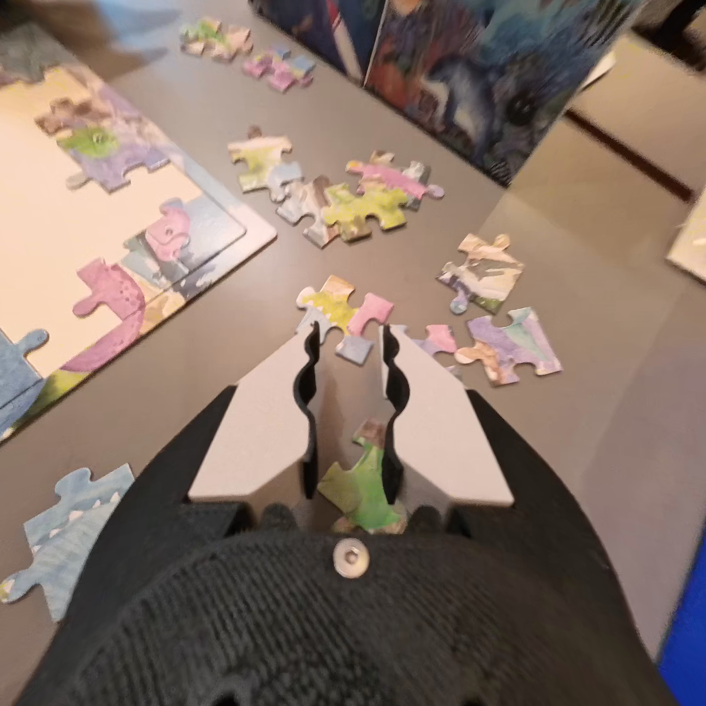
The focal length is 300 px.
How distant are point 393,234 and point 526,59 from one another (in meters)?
0.130

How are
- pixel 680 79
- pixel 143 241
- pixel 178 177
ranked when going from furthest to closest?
pixel 680 79 → pixel 178 177 → pixel 143 241

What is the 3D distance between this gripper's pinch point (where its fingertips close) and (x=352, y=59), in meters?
0.252

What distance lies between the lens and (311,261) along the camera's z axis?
0.197 meters

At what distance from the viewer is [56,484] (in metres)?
0.142

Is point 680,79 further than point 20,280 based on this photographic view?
Yes

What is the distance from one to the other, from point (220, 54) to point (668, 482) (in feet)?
1.471

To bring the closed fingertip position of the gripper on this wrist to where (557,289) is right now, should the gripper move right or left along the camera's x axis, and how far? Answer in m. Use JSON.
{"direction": "right", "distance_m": 0.140}

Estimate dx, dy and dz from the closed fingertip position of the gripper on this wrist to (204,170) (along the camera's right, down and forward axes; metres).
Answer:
(-0.107, -0.118, 0.061)

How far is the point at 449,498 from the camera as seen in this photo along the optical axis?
0.206 feet

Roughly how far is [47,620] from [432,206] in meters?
0.306

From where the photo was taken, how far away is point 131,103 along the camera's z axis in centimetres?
22.9

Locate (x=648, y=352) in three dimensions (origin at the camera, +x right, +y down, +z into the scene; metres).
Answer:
(0.192, -0.001, 0.192)

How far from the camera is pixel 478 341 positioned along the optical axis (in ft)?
0.606

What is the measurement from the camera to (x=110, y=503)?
0.141 m

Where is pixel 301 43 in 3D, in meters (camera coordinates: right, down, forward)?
(-0.046, -0.281, 0.268)

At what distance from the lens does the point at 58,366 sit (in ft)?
0.525

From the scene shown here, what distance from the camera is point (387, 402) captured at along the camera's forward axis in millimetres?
168

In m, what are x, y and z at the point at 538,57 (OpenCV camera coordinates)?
(0.114, -0.182, 0.182)

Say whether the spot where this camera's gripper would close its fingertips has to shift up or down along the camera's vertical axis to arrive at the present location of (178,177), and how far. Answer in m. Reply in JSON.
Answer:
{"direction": "up", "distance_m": 0.110}

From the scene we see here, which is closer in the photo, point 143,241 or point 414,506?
point 414,506

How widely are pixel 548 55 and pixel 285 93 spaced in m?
0.192

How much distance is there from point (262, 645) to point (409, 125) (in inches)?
12.36

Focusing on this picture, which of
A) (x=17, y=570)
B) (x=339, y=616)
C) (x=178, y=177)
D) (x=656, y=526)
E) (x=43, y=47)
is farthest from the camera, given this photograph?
(x=43, y=47)

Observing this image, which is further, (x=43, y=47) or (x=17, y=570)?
(x=43, y=47)

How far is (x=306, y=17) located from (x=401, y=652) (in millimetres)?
394

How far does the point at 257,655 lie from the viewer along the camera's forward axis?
0.131 feet
